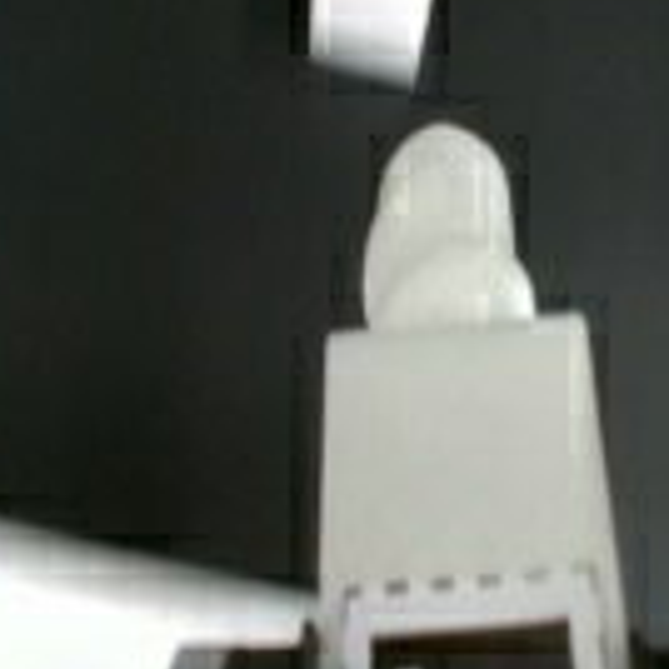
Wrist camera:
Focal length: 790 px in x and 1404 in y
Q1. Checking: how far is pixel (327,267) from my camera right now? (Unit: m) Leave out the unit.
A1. 0.214

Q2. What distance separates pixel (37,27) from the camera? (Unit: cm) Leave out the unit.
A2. 21.8

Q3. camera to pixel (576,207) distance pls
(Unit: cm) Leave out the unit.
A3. 22.1

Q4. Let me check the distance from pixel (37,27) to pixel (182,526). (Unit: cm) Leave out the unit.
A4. 8.5

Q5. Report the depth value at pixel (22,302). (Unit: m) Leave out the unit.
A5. 0.208

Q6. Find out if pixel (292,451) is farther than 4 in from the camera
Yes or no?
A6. Yes

